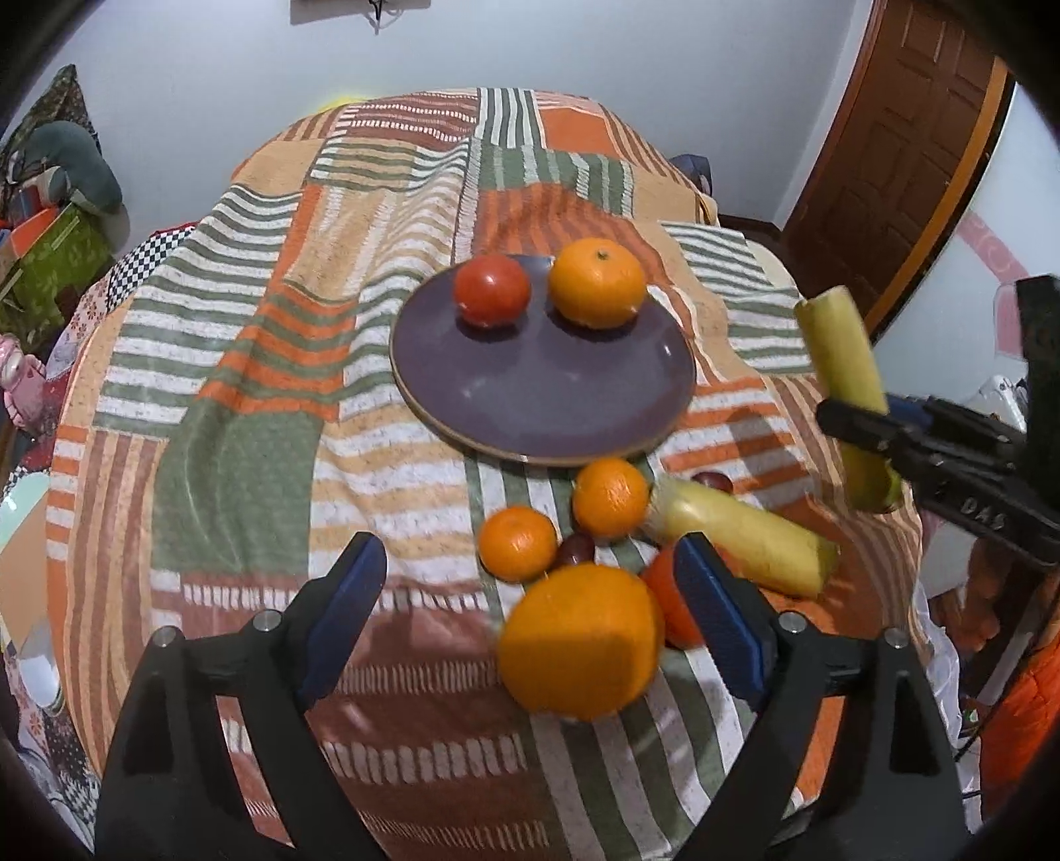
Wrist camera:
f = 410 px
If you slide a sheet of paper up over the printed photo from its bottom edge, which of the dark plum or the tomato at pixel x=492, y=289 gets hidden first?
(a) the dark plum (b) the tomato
(a)

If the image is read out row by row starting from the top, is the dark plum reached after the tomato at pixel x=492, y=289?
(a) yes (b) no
(a)

